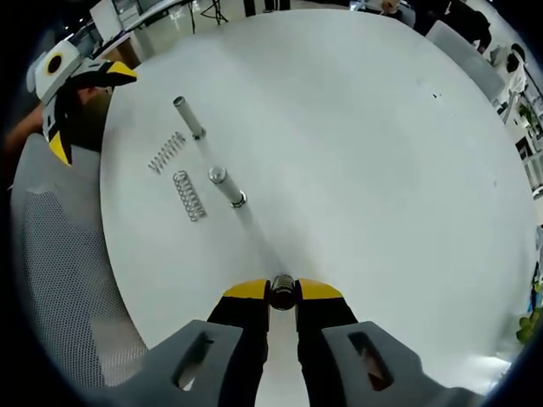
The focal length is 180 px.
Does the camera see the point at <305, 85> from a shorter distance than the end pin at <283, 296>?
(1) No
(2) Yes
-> (1)
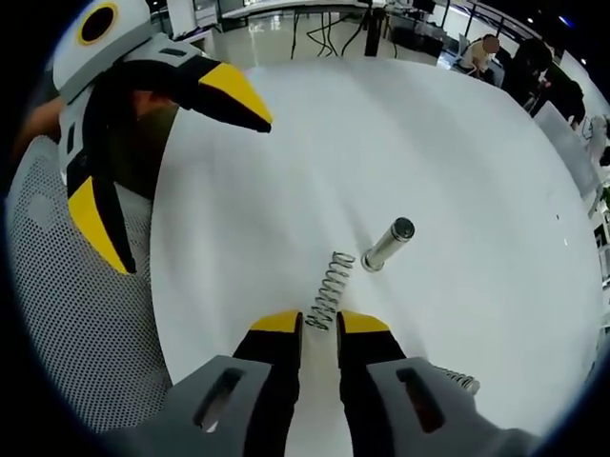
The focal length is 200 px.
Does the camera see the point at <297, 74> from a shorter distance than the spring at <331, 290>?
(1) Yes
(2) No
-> (2)
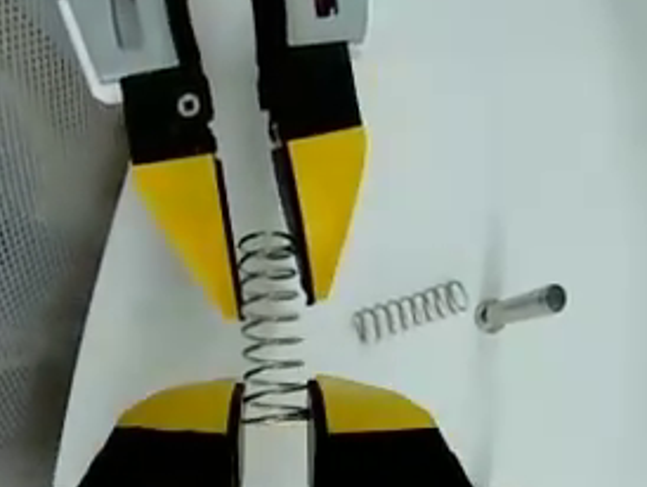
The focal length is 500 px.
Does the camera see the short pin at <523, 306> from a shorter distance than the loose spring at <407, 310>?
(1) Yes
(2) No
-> (1)
